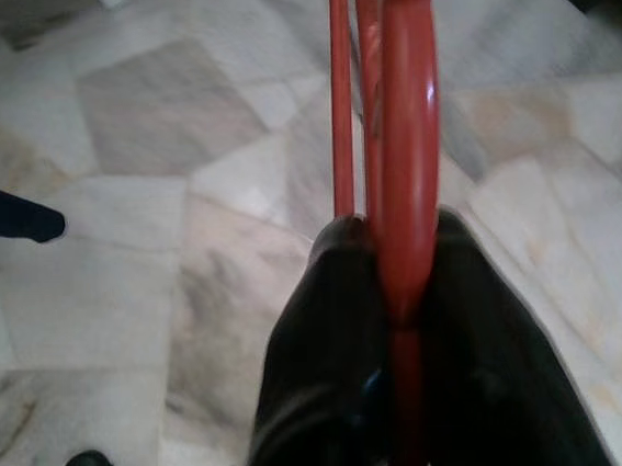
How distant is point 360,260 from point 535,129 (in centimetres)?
82.6

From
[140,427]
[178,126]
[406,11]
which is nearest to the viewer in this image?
[406,11]

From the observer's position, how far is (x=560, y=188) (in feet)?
2.43

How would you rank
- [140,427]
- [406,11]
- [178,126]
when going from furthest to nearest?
1. [178,126]
2. [140,427]
3. [406,11]

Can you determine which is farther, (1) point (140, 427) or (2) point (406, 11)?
(1) point (140, 427)

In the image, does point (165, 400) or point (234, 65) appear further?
point (234, 65)

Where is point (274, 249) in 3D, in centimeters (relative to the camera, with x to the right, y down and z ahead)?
(-5.7, 2.6, 72.1)

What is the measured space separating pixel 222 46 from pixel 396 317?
0.86m

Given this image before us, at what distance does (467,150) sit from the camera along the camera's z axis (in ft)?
2.50

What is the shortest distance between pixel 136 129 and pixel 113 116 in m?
0.05

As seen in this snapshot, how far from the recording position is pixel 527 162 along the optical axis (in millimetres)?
755

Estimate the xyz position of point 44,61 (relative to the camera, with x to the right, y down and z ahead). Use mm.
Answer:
(-502, -323, 847)

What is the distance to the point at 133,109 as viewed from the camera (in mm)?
819

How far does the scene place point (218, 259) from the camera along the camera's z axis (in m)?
0.72

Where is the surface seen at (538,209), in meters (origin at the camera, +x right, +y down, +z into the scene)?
(0.377, -0.038, 0.728)

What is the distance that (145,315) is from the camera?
0.71 meters

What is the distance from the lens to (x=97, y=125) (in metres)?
0.82

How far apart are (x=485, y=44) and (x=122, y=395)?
85.3 centimetres

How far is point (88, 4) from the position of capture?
86.4 centimetres

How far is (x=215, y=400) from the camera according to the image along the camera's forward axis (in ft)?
2.20

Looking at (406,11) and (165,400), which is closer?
(406,11)

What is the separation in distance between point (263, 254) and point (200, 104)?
0.31 meters

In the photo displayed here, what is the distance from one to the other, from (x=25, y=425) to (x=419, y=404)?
31.30 inches
